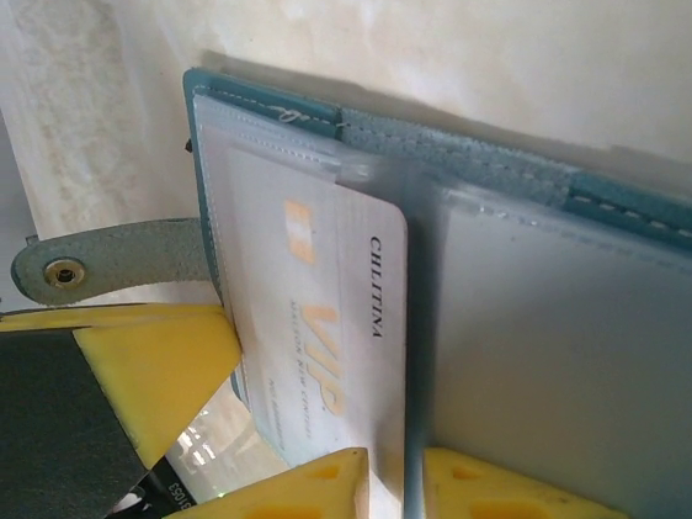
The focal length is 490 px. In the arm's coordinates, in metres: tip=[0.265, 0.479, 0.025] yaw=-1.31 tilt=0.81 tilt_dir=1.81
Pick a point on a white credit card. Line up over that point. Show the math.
White credit card: pixel (310, 250)
Where the gripper would land: (407, 463)
Offset right in the image ≈ -0.025 m
Offset up in the image ≈ 0.038 m
Image right, in the arm's axes = (cos(yaw), sin(yaw)) = (cos(-1.31), sin(-1.31)) = (0.258, -0.966)
Image up, in the arm's axes = (-sin(yaw), cos(yaw)) = (0.966, 0.258)
Move = offset right * image right + offset up * image up = -0.025 * (0.258, -0.966) + 0.038 * (0.966, 0.258) = (0.030, 0.034) m
Target = tip + move = (0.265, 0.479) + (0.030, 0.034) = (0.295, 0.513) m
Length of the move = sqrt(0.030^2 + 0.034^2) = 0.045 m
Lined up before the move (within 0.02 m)? 0.045 >= 0.02, so no
